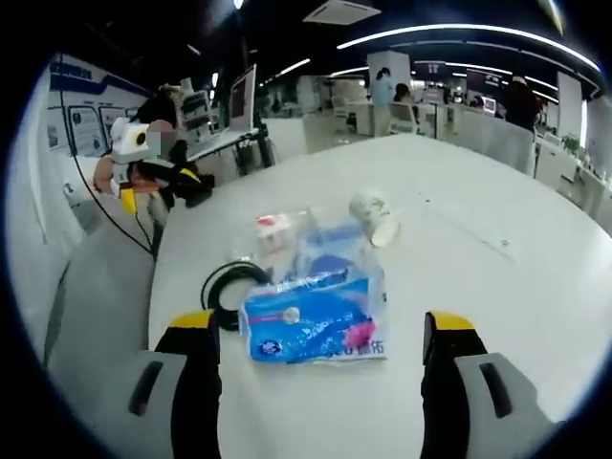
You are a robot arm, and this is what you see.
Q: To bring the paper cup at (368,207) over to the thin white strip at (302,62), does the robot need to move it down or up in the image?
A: up
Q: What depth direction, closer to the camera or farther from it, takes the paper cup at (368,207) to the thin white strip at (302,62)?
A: farther
